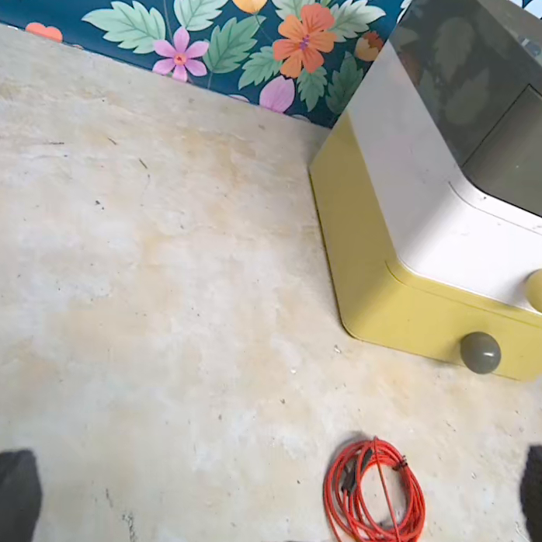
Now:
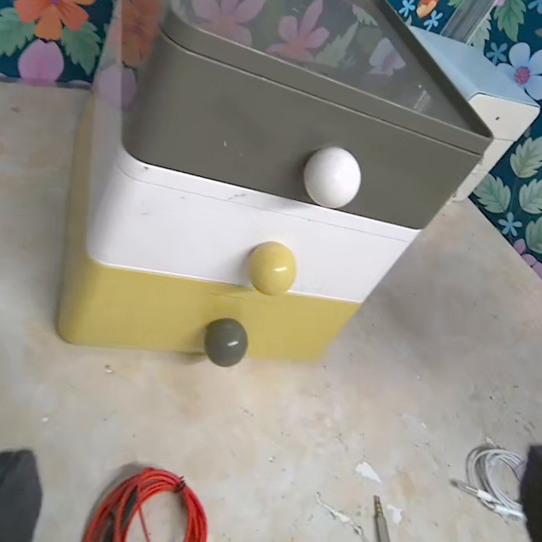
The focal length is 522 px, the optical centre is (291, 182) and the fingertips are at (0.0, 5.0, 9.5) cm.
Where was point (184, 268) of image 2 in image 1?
[469, 283]
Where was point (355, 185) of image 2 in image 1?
out of view
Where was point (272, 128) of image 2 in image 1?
out of view
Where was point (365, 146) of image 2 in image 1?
out of view
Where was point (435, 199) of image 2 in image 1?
out of view
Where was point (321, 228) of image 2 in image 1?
out of view
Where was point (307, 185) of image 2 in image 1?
out of view
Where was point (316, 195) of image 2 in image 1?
out of view
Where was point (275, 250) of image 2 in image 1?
out of view
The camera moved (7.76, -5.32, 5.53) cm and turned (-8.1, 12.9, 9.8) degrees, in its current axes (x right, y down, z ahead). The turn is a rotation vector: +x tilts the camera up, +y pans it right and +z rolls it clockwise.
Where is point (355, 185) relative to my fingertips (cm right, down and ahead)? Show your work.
In image 1: out of view, so can't triangulate
Estimated depth ≈ 26.2 cm
Right of the camera = (x - centre x) · depth / focal length = (355 - 291) · 26.2 / 522 = 3.2 cm
Down from the camera = (y - centre y) · depth / focal length = (185 - 182) · 26.2 / 522 = 0.2 cm
Offset = (right, down, depth) - fingertips = (3.2, 0.2, 26.2) - (0.0, 5.0, 9.5) = (3.2, -4.8, 16.7) cm
Would closing now pinch that exact spot? no
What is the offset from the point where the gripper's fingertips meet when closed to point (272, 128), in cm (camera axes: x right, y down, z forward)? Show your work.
In image 1: out of view, so can't triangulate
Estimated depth ≈ 25.4 cm
Right of the camera ≈ -0.9 cm
Down from the camera ≈ -2.4 cm
Offset = (right, down, depth) - fingertips = (-0.9, -2.4, 25.4) - (0.0, 5.0, 9.5) = (-0.9, -7.4, 15.9) cm
Would closing now pinch that exact spot? no
